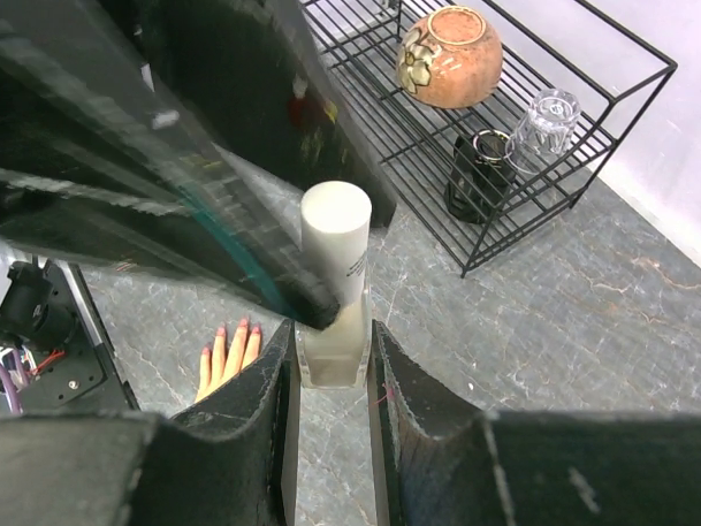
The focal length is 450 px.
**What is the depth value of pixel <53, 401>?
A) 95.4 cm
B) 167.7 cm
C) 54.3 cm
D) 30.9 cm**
C) 54.3 cm

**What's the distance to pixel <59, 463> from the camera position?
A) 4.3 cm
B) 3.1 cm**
B) 3.1 cm

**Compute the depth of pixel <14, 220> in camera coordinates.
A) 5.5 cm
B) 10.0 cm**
B) 10.0 cm

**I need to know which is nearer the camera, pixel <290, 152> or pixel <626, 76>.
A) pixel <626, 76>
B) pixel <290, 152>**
B) pixel <290, 152>

